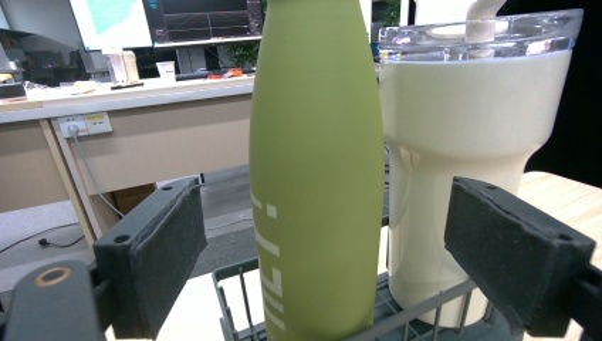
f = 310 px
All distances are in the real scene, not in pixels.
[request] Give me the direct distance from the spot at pixel (274, 77) to the spot at pixel (47, 23).
[reply] About 475.0 cm.
[request] From the camera, how far is the spot at pixel (428, 58)?
[reply] About 16.2 cm.
[request] The spot at pixel (47, 23) vs the spot at pixel (493, 33): is the first one nearer the camera? Write 1 for yes and 0 for no.
[reply] 0
[request] Is the distance from the camera to the spot at pixel (206, 212) smaller than the distance from the camera to the spot at pixel (274, 77)? Write 1 for yes and 0 for no.
[reply] 0
